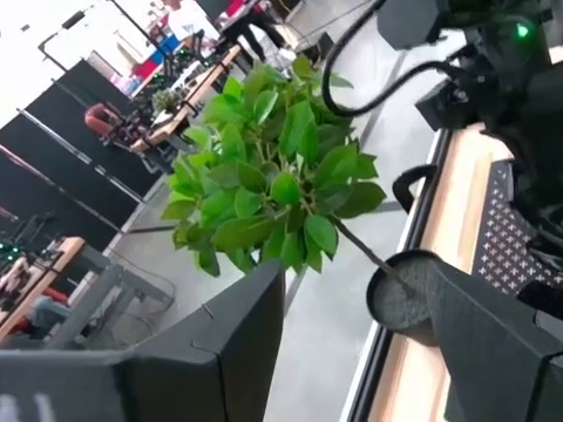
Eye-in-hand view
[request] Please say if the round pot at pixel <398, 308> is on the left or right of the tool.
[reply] Right
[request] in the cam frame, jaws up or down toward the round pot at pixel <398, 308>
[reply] Down
